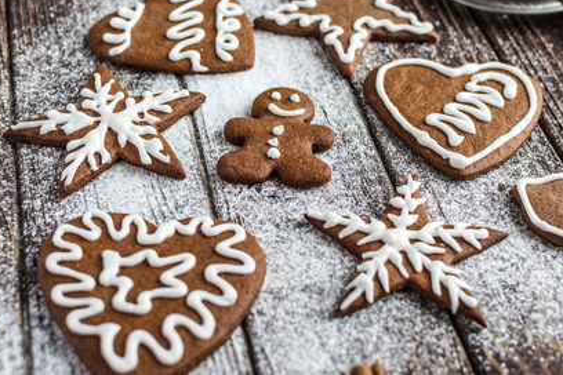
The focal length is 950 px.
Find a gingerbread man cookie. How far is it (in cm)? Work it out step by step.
Position in the image: (278, 142)
Opposite edges: (218, 161), (331, 130)
Apparent size = √((331 − 218)² + (161 − 130)²) = 117 px
True size ≈ 4.5 cm
Distance from the camera = focal length × true size / apparent size = 950 × 4.5 / 117 = 36.5 cm
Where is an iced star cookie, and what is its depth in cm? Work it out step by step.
Position in the image: (111, 130)
Opposite edges: (6, 138), (204, 99)
Apparent size = √((204 − 6)² + (138 − 99)²) = 202 px
True size ≈ 7.8 cm
Distance from the camera = focal length × true size / apparent size = 950 × 7.8 / 202 = 36.7 cm
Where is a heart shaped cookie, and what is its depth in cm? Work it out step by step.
Position in the image: (457, 112)
Opposite edges: (366, 95), (534, 126)
Apparent size = √((534 − 366)² + (126 − 95)²) = 171 px
True size ≈ 6.8 cm
Distance from the camera = focal length × true size / apparent size = 950 × 6.8 / 171 = 37.8 cm
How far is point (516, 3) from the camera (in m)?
0.437
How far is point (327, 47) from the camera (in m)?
0.411
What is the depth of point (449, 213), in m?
0.354
